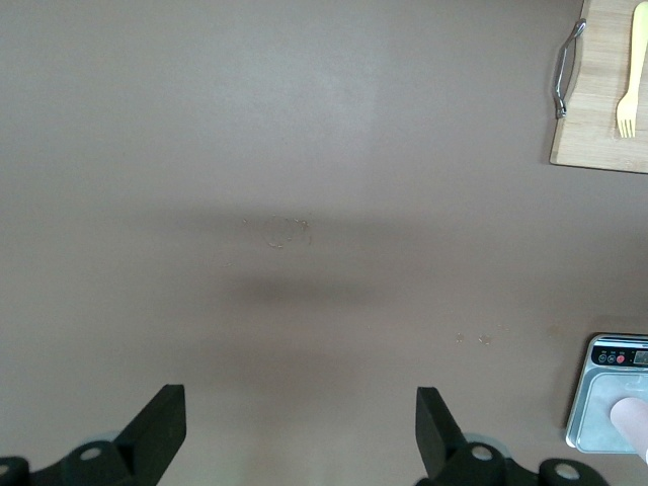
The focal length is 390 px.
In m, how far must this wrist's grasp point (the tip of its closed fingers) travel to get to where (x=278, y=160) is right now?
0.399

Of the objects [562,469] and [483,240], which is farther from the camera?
[483,240]

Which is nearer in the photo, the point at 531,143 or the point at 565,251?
the point at 531,143

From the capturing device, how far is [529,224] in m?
0.558

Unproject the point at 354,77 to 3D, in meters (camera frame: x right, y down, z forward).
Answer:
(0.035, -0.216, 0.497)

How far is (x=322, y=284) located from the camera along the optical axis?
56.4 cm

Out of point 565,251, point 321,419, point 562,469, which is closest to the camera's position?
point 562,469

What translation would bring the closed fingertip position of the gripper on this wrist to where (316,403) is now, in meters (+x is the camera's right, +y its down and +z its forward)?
(-0.006, 0.182, 0.449)

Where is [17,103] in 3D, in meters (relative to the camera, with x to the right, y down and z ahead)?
(-0.384, -0.178, 0.483)

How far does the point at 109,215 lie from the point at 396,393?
0.494m

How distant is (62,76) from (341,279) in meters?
0.440

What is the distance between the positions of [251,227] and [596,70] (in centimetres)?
49.5

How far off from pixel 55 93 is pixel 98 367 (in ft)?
1.249

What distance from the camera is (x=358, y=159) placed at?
1.717ft

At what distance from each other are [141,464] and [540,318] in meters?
0.615

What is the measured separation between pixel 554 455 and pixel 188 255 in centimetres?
68.4

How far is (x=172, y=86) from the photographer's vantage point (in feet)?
1.602

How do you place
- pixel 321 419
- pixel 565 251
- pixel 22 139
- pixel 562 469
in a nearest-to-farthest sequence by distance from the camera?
pixel 562 469
pixel 22 139
pixel 565 251
pixel 321 419

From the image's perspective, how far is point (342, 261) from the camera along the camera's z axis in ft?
1.829

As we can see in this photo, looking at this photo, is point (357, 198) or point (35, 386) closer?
point (357, 198)

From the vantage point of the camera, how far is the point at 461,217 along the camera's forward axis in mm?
550

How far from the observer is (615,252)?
57.6cm

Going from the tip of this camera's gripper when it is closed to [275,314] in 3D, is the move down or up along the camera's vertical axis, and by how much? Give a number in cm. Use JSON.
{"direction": "down", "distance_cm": 3.5}

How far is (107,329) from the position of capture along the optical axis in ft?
1.850

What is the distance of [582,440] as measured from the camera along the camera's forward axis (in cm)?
61.5

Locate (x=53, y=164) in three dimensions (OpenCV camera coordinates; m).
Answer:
(-0.354, -0.107, 0.503)

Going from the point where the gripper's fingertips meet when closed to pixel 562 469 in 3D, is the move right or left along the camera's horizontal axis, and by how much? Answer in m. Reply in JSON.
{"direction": "right", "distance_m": 0.068}
